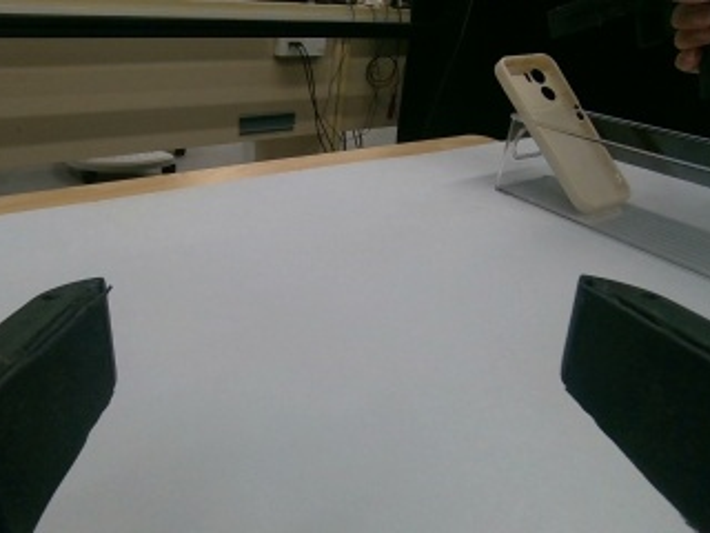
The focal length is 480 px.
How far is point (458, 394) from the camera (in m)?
0.231
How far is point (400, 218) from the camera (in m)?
0.409
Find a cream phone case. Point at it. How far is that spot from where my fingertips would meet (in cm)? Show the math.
Where the fingertips would meet: pixel (326, 298), depth ≈ 11.4 cm
Cream phone case: pixel (593, 187), depth ≈ 44.2 cm
Forward = object depth − fingertip depth = 44.2 − 11.4 = 32.8 cm
Right of the fingertips ≈ 27.5 cm
Down from the fingertips ≈ -8.0 cm
Straight-line distance = √(forward² + right² + down²) = √(32.8² + 27.5² + (-8.0)²) = 43.5 cm
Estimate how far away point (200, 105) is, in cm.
148.5
